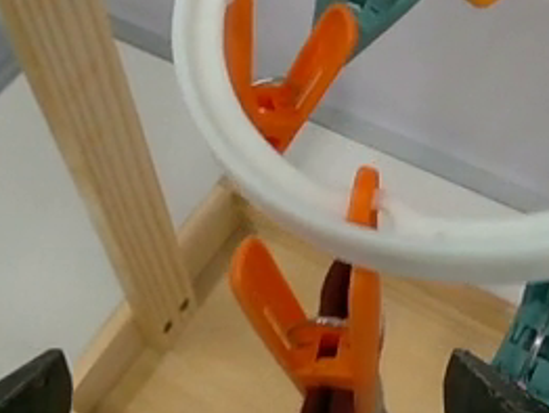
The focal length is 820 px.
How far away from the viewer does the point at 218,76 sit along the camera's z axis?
0.538 ft

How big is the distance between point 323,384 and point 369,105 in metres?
0.580

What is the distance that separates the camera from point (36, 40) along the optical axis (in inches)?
14.24

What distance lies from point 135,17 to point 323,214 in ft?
2.432

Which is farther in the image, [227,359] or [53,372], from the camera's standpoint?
[227,359]

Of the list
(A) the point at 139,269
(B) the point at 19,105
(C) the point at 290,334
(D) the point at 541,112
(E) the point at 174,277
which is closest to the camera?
(C) the point at 290,334

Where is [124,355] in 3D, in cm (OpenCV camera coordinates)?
(-11.0, 10.9, 59.7)

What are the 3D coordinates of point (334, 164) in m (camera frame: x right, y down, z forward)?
(0.052, -0.036, 0.718)

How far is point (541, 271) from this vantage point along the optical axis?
0.445ft

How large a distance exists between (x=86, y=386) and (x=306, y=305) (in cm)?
17.6

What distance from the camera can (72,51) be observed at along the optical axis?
38.5cm

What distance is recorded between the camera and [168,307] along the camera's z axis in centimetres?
59.2

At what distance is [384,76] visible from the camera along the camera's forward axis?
699 mm

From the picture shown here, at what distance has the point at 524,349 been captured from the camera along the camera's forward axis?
6.90 inches

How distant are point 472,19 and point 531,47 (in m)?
0.046

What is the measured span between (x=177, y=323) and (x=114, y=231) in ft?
0.495

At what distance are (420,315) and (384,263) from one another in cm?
48.9

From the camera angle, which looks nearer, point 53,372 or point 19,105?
point 53,372

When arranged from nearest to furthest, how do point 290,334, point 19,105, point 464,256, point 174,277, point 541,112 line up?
point 464,256 → point 290,334 → point 174,277 → point 541,112 → point 19,105

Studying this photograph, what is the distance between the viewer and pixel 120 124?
44.2 centimetres

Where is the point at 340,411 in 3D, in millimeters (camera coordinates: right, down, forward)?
(15, 45, 179)

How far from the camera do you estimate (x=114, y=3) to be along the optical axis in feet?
2.781
